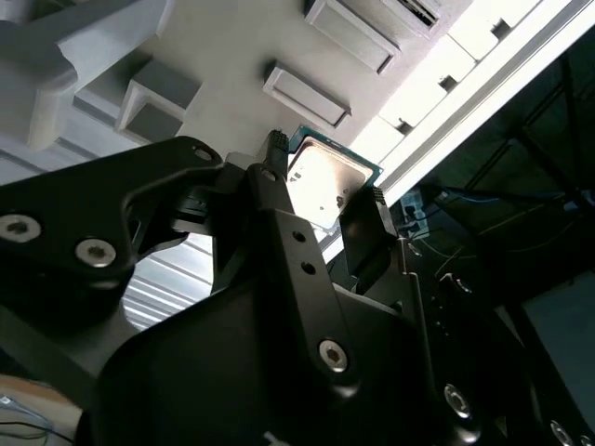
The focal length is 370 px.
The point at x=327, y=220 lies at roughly 0.157 meters from the camera.
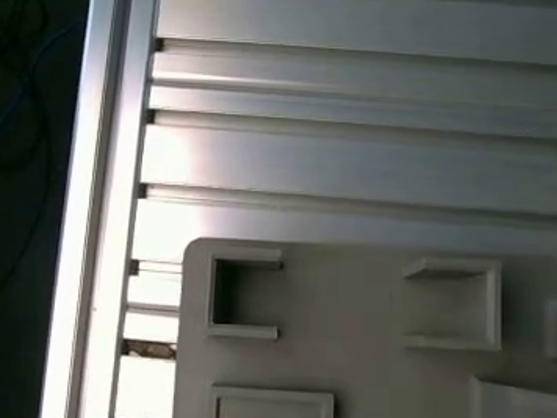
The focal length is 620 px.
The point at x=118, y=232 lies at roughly 0.312 meters from the camera.
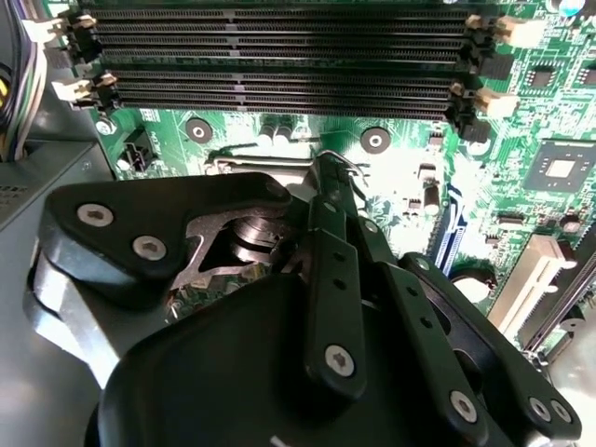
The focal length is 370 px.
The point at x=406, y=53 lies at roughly 0.120 meters from the camera.
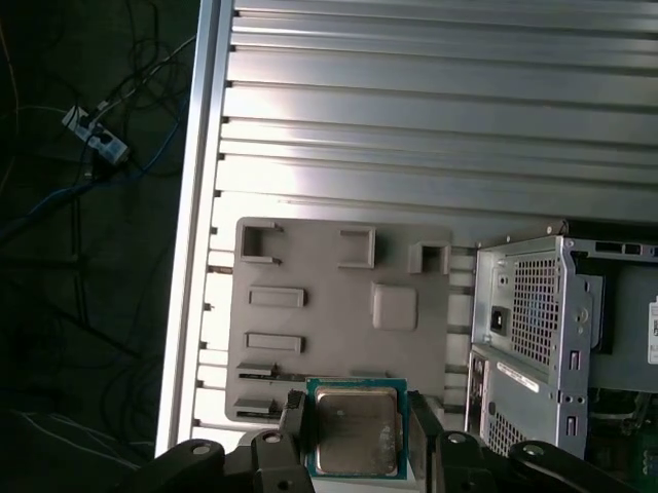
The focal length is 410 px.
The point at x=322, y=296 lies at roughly 0.411 meters from the camera.
